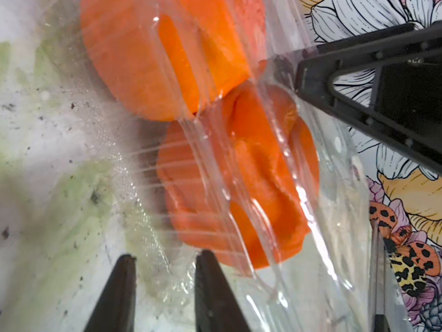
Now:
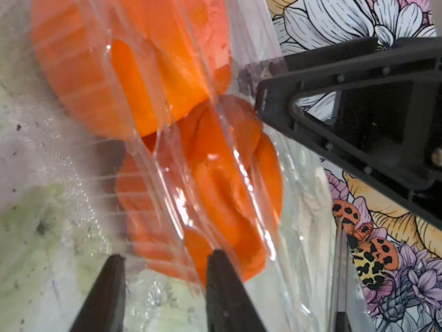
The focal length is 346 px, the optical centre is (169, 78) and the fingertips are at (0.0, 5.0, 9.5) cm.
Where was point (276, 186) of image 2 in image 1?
[315, 165]
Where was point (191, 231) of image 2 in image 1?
[234, 203]
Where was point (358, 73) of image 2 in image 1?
[396, 50]
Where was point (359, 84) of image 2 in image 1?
[398, 59]
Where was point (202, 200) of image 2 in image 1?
[242, 174]
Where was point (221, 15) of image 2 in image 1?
[258, 2]
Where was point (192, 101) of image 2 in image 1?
[232, 80]
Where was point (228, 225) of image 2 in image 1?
[266, 201]
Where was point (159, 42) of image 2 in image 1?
[201, 22]
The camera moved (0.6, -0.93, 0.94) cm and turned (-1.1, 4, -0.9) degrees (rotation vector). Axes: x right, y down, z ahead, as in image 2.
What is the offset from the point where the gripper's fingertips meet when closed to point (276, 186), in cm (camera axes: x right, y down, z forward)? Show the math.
In image 1: (315, 165)
Lens distortion: small
With the camera's turn undone = (315, 165) rotated by (1.1, -4, 0.9) degrees = (285, 158)
Shift in y = 158 - 186 = -28 px
Pixels from centre = 158 - 78 = 80 px
Depth = (focal length * move down - pixels from centre * move ahead) / shift = (346 * (-0.93) - 80 * 0.94) / (-28) = (-321.78 - 75.2) / (-28) = -396.98 / (-28) = 14.2 cm
Right of the camera: about 4.4 cm
Down from the camera: about 4.1 cm
From the fingertips = (right, down, depth) - fingertips = (4.4, 4.1, 14.2) - (0.0, 5.0, 9.5) = (4.4, -0.9, 4.7) cm
Is that point where the fingertips would close? no
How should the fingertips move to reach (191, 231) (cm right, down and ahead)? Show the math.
In image 1: (234, 203)
Lens distortion: small
With the camera's turn undone = (234, 203) rotated by (1.1, -4, 0.9) degrees = (207, 195)
Shift in y = 195 - 231 = -36 px
Pixels from centre = 195 - 78 = 117 px
Depth = (focal length * move down - pixels from centre * move ahead) / shift = (346 * (-0.93) - 117 * 0.94) / (-36) = (-321.78 - 109.98) / (-36) = -431.76 / (-36) = 12.0 cm
Right of the camera: about 0.8 cm
Down from the camera: about 5.0 cm
From the fingertips = (right, down, depth) - fingertips = (0.8, 5.0, 12.0) - (0.0, 5.0, 9.5) = (0.8, 0.0, 2.5) cm
Is that point where the fingertips would close? no
